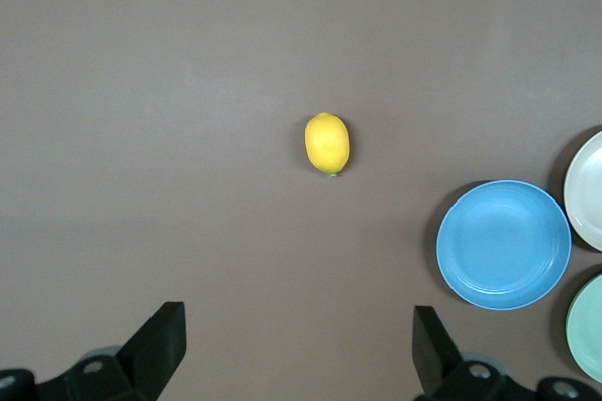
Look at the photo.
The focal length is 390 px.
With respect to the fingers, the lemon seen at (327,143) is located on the right.
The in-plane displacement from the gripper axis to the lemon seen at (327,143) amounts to 1.4 centimeters to the right and 7.6 centimeters up.
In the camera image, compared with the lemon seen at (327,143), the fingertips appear lower.
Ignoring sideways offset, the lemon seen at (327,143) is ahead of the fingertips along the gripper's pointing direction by 38.5 centimeters.
